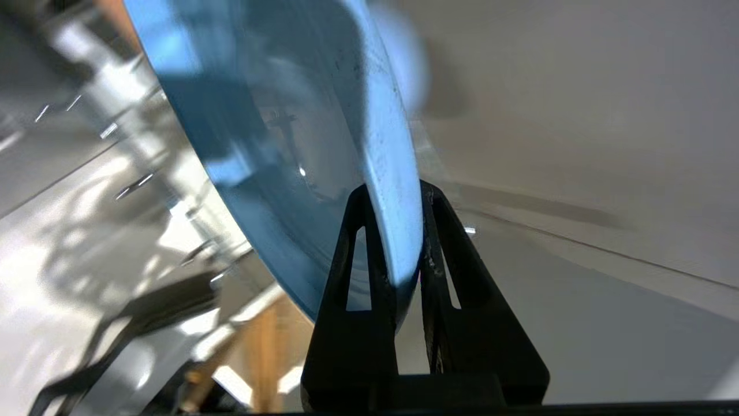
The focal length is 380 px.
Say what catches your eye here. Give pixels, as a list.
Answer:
- plate [323, 144]

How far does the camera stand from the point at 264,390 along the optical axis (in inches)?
12.00
